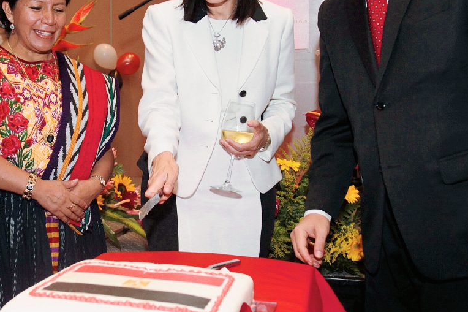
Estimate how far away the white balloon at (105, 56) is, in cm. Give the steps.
Edges: (105, 43), (105, 68)
Physical size: about 20.2 cm
Apparent size = 68 - 43 = 25 px
Focal length: about 540 px
Distance = focal length * physical size / apparent size = 540 * 20.2 / 25 = 436.3 cm
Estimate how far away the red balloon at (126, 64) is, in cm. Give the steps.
Edges: (116, 63), (140, 63)
Physical size: about 19.9 cm
Apparent size = 140 - 116 = 24 px
Distance = focal length * physical size / apparent size = 540 * 19.9 / 24 = 447.8 cm
